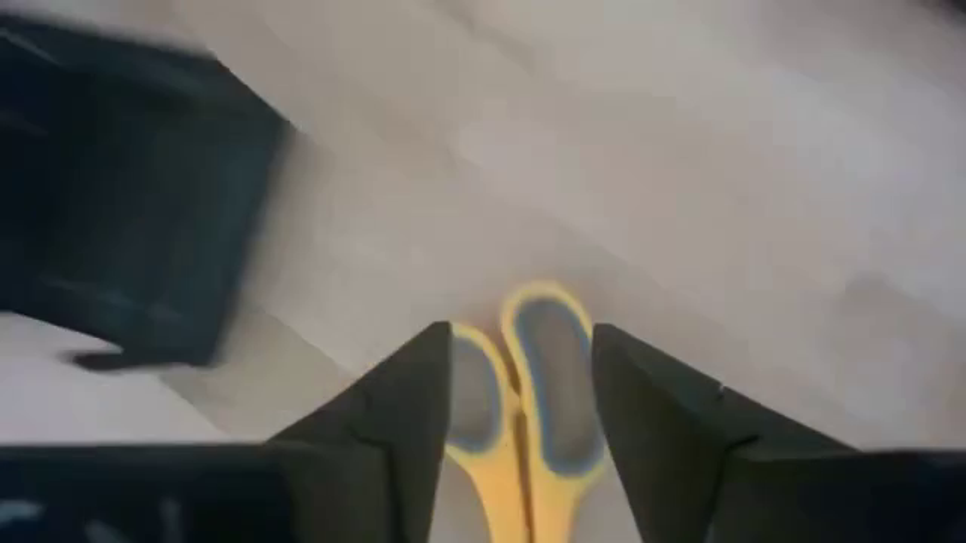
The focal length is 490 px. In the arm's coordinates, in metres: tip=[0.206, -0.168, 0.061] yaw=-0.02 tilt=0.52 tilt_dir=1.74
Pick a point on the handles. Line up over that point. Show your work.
Handles: pixel (529, 400)
Going straight down, the gripper lands at: (530, 349)
Gap right in the picture ≈ -0.001 m
Gap up in the picture ≈ -0.018 m
Picture right, in the arm's axes = (cos(yaw), sin(yaw)) = (cos(-0.02), sin(-0.02)) = (1.000, -0.020)
Picture up, in the arm's axes = (-sin(yaw), cos(yaw)) = (0.020, 1.000)
Move = gap right · picture right + gap up · picture up = -0.001 · (1.000, -0.020) + (-0.018) · (0.020, 1.000) = (-0.001, -0.018) m
Target = tip + move = (0.206, -0.168) + (-0.001, -0.018) = (0.205, -0.186) m
Distance to move = √((-0.001)² + (-0.018)²) = 0.018 m
Lined up before moving (within 0.02 m)? 0.018 < 0.02, so yes
